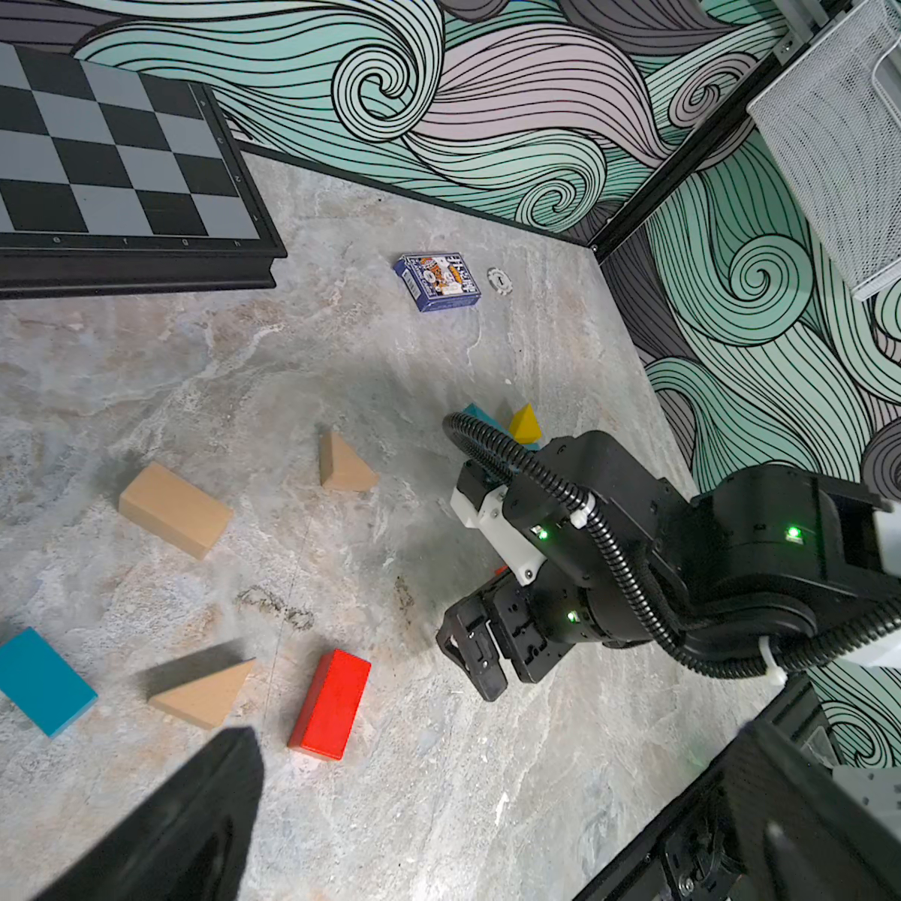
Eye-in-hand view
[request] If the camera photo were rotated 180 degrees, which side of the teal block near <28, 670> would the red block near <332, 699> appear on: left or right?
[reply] left
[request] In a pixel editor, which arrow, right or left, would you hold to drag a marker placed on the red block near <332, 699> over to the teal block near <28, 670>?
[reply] left
